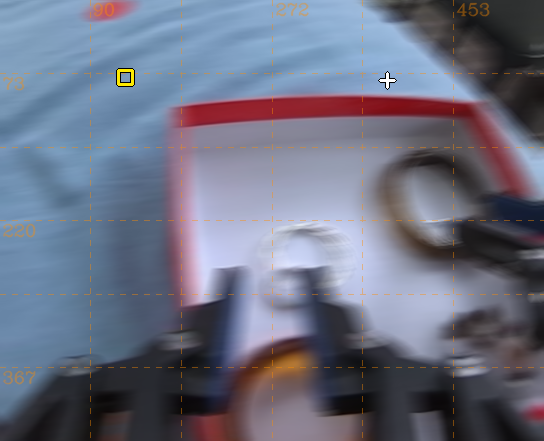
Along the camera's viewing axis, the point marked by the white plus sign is 25.1 cm out.
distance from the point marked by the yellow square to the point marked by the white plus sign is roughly 20.7 cm
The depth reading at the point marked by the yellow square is 21.5 cm.
